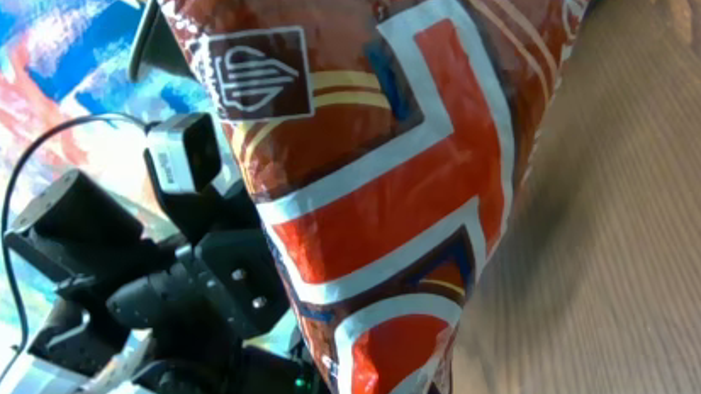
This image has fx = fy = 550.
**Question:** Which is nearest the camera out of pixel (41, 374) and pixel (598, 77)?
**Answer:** Pixel (598, 77)

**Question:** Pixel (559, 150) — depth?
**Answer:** About 36.4 cm

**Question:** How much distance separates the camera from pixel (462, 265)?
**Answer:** About 6.9 cm

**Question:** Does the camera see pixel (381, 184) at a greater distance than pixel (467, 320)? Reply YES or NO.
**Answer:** NO

